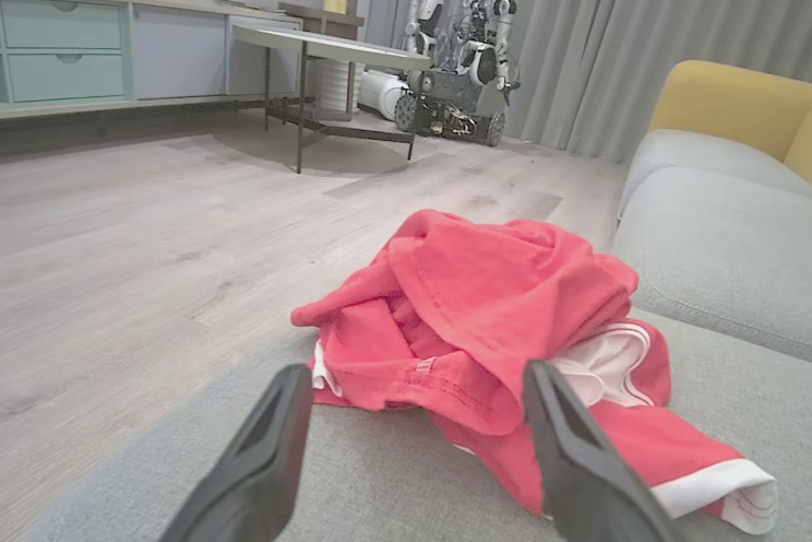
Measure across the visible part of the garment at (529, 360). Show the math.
Real span ≈ 25.6 cm
Endpoints: (357, 272), (774, 487)
Apparent span = √((774 - 357)² + (487 - 272)²) = 469 px
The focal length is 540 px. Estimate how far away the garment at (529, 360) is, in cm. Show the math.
Depth = focal length · real span / apparent span = 540 · 25.6 / 469 = 29.5 cm
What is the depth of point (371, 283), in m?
0.34
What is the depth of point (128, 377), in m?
0.89
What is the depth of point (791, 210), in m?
1.14
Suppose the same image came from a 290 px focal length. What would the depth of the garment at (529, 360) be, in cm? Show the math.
Depth = focal length · real span / apparent span = 290 · 25.6 / 469 = 15.8 cm
